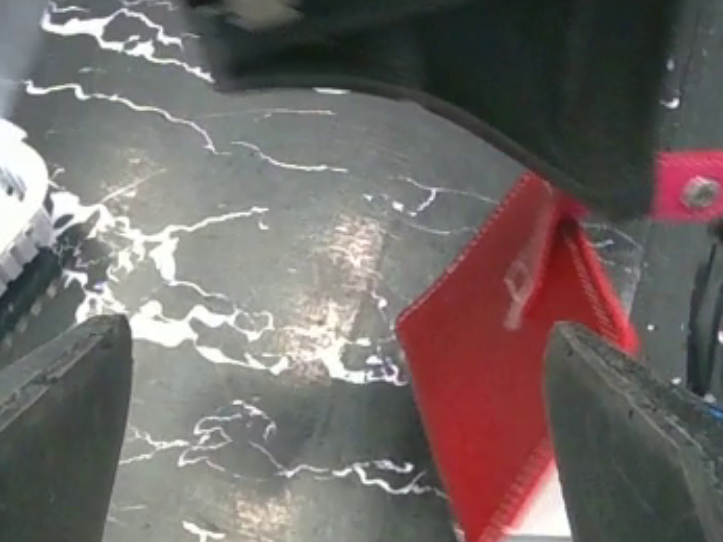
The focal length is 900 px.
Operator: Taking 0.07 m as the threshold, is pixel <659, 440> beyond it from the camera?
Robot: Yes.
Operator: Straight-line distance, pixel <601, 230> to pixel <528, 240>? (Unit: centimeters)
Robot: 14.4 cm.
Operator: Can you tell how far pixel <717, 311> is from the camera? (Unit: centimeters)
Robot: 36.8 cm.
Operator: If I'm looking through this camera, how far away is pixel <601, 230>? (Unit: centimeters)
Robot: 38.0 cm.
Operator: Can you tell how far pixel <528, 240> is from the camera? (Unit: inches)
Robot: 9.7 in.
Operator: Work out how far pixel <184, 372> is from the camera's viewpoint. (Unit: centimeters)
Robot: 36.2 cm.
